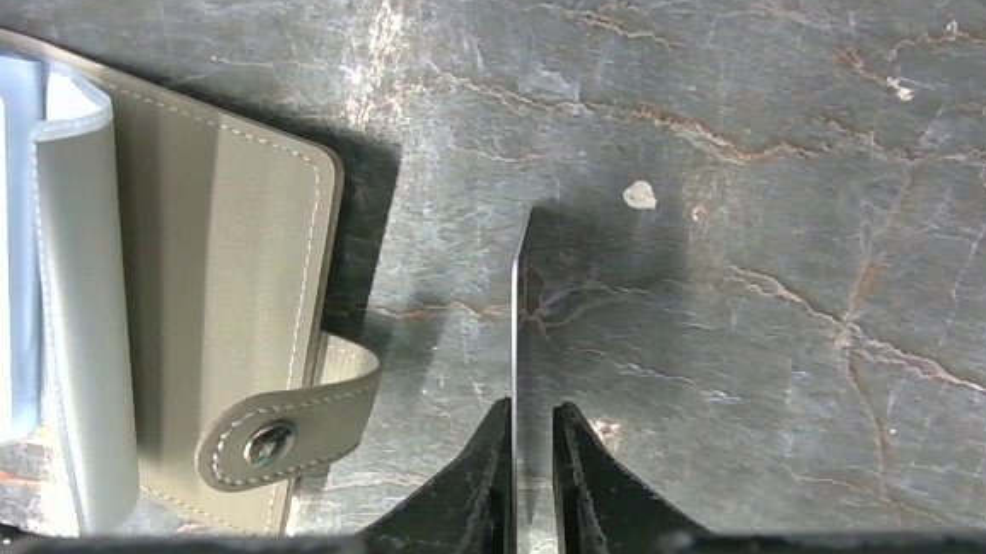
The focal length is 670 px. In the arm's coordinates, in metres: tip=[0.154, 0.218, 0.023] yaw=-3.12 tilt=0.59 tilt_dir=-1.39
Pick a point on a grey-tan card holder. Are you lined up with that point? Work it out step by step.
Grey-tan card holder: pixel (251, 399)
Going straight down, the gripper lands at: (540, 391)
Error right in the image ~ -0.047 m
Error up in the image ~ 0.017 m
Image right, in the arm's axes = (cos(yaw), sin(yaw)) = (cos(-3.12), sin(-3.12)) = (-1.000, -0.022)
Image up, in the arm's axes = (-sin(yaw), cos(yaw)) = (0.022, -1.000)
Move = error right * image right + error up * image up = -0.047 * (-1.000, -0.022) + 0.017 * (0.022, -1.000) = (0.047, -0.016) m
New position = tip + move = (0.154, 0.218) + (0.047, -0.016) = (0.201, 0.202) m
Distance to move = sqrt(0.047**2 + (-0.016)**2) = 0.050 m
Lined up (within 0.02 m)? 0.050 >= 0.02, so no
